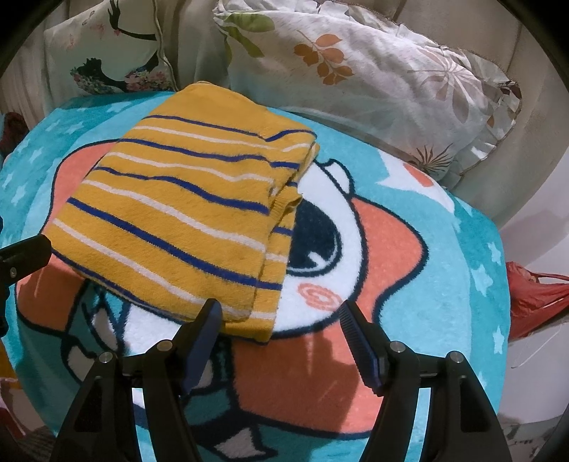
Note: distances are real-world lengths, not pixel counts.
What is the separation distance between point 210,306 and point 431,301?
21.9cm

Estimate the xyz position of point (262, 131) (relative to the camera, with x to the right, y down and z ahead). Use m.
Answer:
(-0.018, -0.104, 0.184)

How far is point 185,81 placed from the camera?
0.333 m

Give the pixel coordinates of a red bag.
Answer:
(533, 295)

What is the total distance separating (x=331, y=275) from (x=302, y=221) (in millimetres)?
59

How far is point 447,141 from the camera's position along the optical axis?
235 mm

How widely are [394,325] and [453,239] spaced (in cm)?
17.1

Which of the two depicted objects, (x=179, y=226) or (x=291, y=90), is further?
(x=291, y=90)

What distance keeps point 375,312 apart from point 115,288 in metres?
0.210

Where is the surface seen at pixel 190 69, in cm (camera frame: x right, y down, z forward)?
(-18.4, -34.8, 30.5)

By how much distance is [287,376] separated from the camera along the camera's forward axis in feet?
0.471

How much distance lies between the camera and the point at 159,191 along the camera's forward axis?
0.128 meters

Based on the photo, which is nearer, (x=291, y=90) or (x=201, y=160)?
(x=201, y=160)

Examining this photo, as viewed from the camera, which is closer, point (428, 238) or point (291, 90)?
point (428, 238)

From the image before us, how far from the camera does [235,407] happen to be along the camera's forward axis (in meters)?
0.125

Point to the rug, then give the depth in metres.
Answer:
(408, 248), 0.217 metres

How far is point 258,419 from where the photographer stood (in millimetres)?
123

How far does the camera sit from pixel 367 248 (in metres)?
0.210

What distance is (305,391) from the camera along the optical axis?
13.9 centimetres
